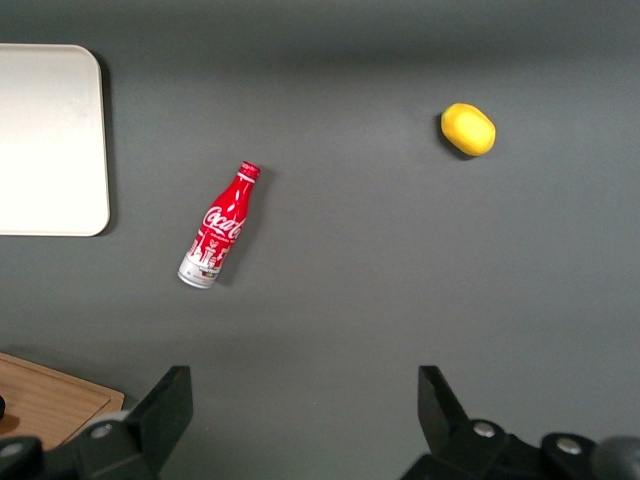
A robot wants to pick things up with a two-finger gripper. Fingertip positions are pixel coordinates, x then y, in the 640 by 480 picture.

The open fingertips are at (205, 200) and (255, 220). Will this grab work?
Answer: Yes

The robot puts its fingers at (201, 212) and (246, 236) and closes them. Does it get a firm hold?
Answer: Yes

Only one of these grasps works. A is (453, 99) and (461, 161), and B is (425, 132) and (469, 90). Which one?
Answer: A

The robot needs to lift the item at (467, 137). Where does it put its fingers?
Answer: [[448, 151], [482, 109]]

